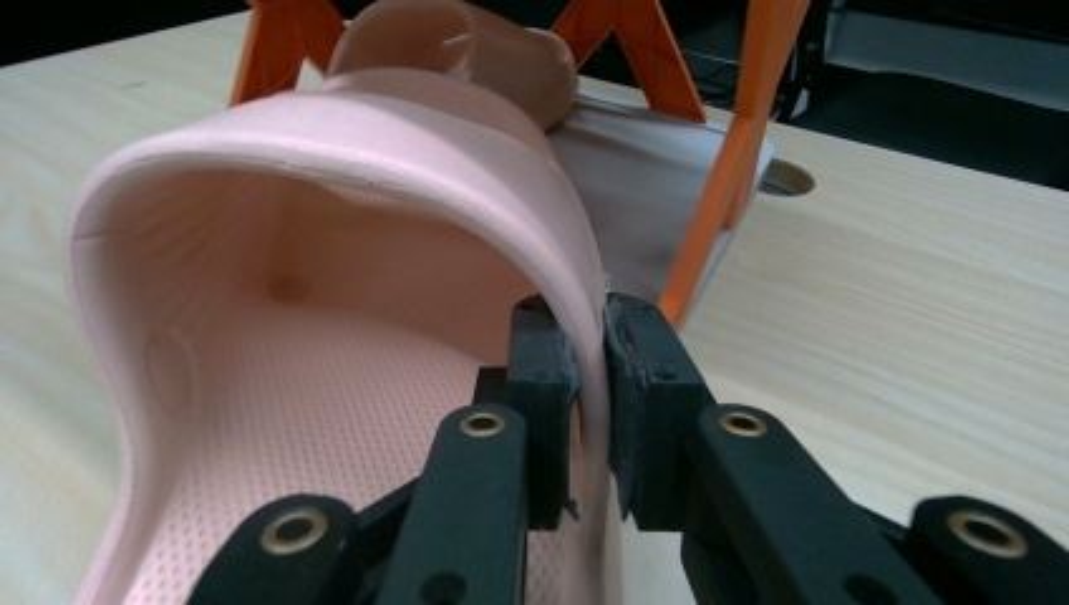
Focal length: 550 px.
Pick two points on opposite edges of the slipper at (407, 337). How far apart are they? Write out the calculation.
Actual size ≈ 8.8 cm
Edges: (91, 347), (600, 331)
Size in the image = √((600 − 91)² + (347 − 331)²) = 509 px
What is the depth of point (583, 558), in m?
0.10
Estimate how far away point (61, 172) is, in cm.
30.7
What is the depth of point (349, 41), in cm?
28.3
